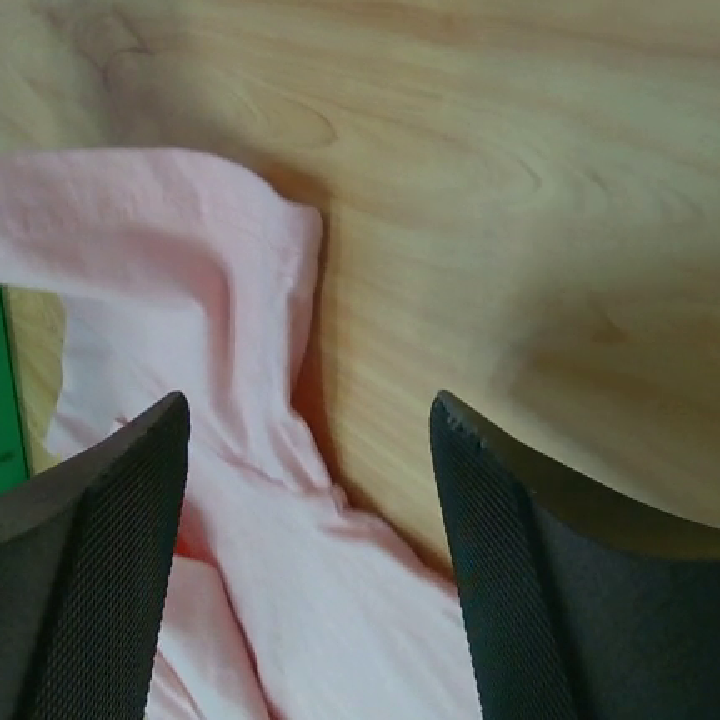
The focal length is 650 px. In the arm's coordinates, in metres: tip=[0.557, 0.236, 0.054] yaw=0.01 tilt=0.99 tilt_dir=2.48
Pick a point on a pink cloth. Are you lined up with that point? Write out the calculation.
Pink cloth: at (302, 612)
Where the gripper would land if lowered straight down: (416, 367)
Offset right in the image ≈ -0.054 m
Offset up in the image ≈ -0.122 m
Image right, in the arm's axes = (cos(yaw), sin(yaw)) = (cos(0.01), sin(0.01)) = (1.000, 0.010)
Image up, in the arm's axes = (-sin(yaw), cos(yaw)) = (-0.010, 1.000)
Move = offset right * image right + offset up * image up = -0.054 * (1.000, 0.010) + (-0.122) * (-0.010, 1.000) = (-0.053, -0.123) m
New position = tip + move = (0.557, 0.236) + (-0.053, -0.123) = (0.504, 0.113) m
Distance to move = sqrt((-0.053)^2 + (-0.123)^2) = 0.134 m
Lined up (within 0.02 m)? 0.134 >= 0.02, so no
